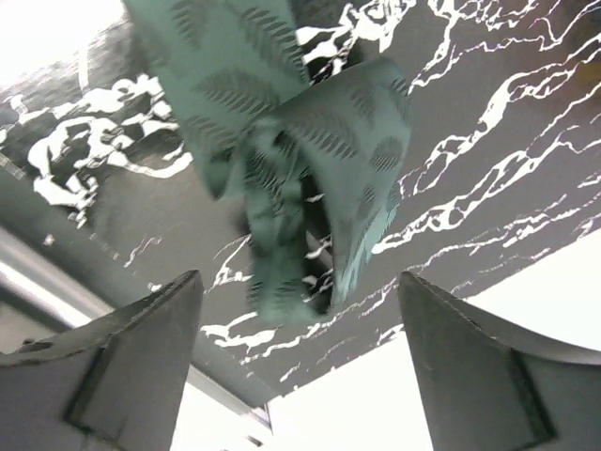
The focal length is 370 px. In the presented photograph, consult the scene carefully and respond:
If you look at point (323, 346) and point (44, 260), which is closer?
point (44, 260)

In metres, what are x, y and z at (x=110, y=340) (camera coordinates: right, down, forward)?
(-0.042, 0.024, 0.080)

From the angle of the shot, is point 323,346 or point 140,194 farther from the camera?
point 323,346

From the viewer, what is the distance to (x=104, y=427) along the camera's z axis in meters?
0.076

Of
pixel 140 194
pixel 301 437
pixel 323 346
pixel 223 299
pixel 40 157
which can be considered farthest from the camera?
pixel 301 437

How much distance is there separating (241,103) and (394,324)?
23.5 centimetres

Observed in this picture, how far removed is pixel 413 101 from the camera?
0.652 ft

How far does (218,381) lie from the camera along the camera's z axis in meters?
0.307

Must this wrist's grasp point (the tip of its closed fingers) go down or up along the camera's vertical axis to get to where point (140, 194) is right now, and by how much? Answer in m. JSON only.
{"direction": "up", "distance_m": 0.037}

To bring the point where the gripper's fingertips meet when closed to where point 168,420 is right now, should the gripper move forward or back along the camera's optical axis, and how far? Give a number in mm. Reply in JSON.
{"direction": "back", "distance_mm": 38}

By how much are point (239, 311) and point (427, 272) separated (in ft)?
0.490

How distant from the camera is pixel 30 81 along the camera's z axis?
14.5 cm

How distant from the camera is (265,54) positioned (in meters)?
0.161

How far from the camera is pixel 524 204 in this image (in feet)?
0.906

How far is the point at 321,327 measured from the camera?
296mm

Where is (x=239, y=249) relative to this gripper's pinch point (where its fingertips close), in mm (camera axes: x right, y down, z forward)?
(-38, -7, 76)

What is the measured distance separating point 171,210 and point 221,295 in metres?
0.073

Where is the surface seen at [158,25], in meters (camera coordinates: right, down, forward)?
(-0.058, -0.081, 0.145)

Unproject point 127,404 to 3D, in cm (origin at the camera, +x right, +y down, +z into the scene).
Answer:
(-4.2, 4.1, 8.6)

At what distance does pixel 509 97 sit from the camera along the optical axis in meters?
0.214

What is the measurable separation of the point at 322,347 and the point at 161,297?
0.225m

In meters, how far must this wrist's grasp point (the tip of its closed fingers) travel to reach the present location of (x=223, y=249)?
0.087

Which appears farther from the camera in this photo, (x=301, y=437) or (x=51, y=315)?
(x=301, y=437)

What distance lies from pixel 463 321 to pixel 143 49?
0.506 ft

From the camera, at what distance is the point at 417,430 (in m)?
0.314

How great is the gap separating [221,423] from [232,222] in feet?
0.711

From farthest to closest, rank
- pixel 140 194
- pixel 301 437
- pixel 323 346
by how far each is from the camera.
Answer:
pixel 301 437
pixel 323 346
pixel 140 194
